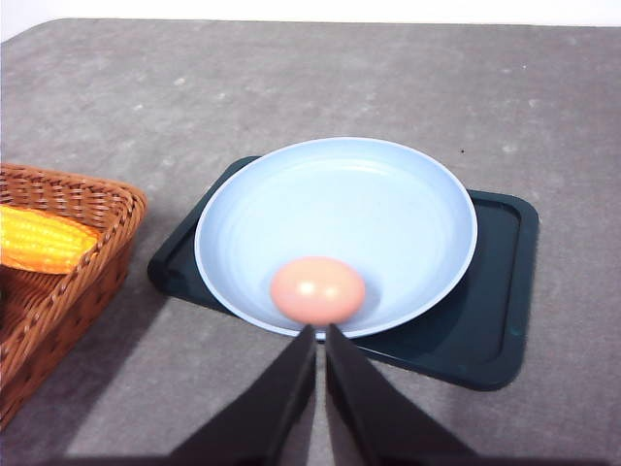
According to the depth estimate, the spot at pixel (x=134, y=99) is 54.9 centimeters from the camera.
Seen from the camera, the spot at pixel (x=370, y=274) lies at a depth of 30.7 centimeters.
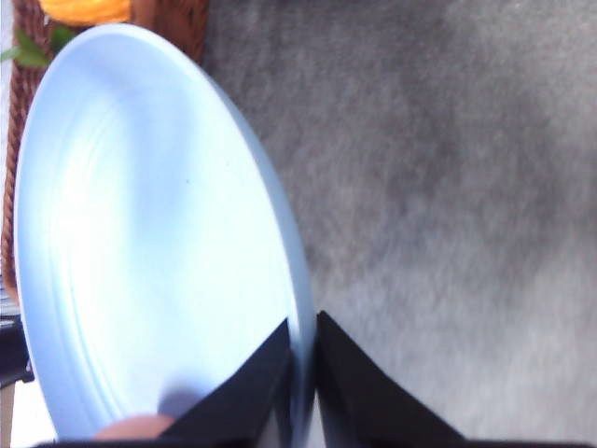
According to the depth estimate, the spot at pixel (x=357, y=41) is 20.6 centimeters from the camera.
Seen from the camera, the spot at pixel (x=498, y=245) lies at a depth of 16.6 centimeters.
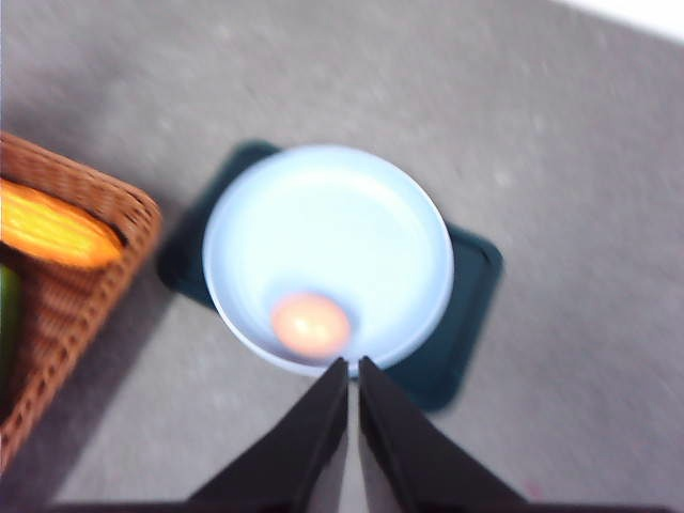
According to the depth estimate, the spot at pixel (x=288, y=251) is 41.2 centimeters from the camera.
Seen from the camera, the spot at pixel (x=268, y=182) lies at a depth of 41.9 centimeters.
